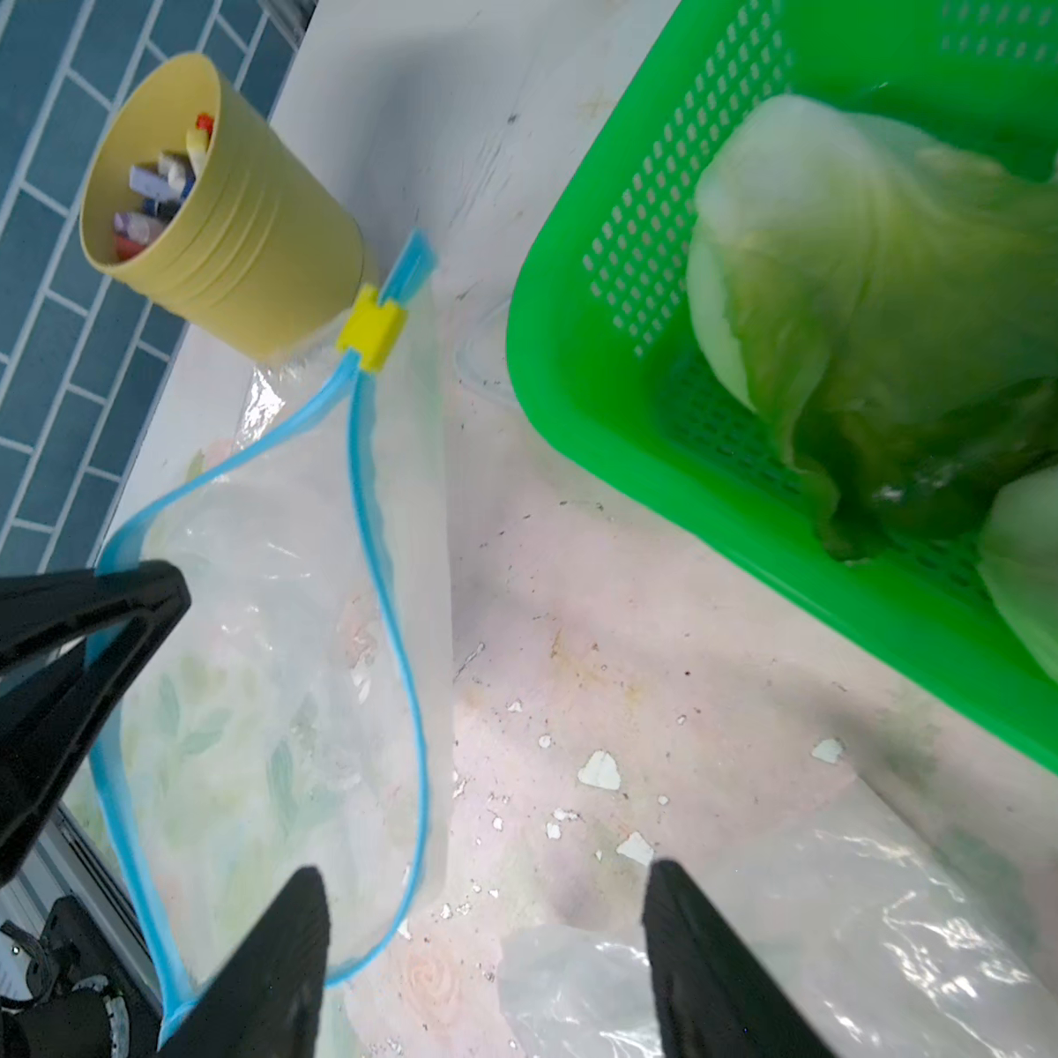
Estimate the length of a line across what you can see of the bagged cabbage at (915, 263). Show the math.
Physical size ≈ 13.9 cm
Edge pixels: (806, 99), (1044, 456)
Apparent size = √((1044 − 806)² + (456 − 99)²) = 429 px
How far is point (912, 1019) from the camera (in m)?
0.222
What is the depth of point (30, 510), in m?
0.545
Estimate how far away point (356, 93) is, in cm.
49.8
